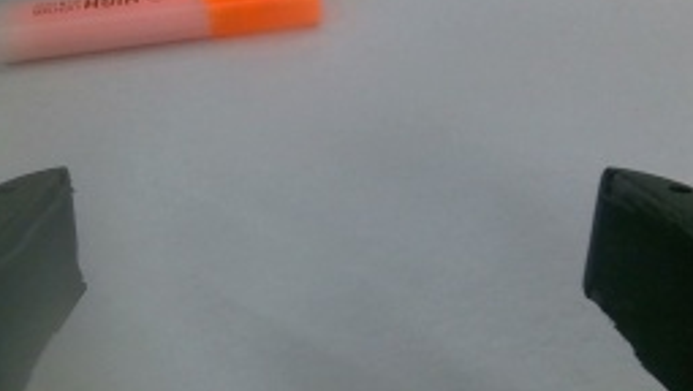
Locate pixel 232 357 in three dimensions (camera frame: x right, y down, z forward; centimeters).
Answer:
(-2.6, 3.6, 13.4)

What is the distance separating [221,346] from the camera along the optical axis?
0.444 ft

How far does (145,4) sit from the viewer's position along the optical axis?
0.629 ft

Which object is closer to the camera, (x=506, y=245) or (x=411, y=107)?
(x=506, y=245)

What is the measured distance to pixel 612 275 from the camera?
0.306 feet

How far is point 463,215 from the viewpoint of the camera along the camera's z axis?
6.26 inches

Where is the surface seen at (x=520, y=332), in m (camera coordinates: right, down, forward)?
(0.038, 0.031, 0.141)

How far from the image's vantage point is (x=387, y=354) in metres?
0.136

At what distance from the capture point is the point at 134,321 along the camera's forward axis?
138 millimetres

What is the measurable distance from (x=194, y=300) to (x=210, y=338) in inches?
0.43

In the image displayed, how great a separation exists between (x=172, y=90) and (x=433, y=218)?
9.2 cm

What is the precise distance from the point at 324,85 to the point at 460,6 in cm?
6.4

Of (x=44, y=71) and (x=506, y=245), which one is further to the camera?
(x=44, y=71)

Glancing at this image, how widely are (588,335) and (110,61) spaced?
0.539 ft

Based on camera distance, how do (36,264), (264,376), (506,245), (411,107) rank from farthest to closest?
1. (411,107)
2. (506,245)
3. (264,376)
4. (36,264)

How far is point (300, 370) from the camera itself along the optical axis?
13.3 cm

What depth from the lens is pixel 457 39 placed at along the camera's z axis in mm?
203

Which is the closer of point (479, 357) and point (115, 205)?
point (479, 357)

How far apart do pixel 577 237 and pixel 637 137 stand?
1.69 inches

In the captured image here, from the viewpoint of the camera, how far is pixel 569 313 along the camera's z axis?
14.4 cm

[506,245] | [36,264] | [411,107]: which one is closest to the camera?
[36,264]

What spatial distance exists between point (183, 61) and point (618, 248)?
5.91 inches

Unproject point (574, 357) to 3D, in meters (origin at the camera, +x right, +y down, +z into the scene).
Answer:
(0.049, 0.035, 0.137)
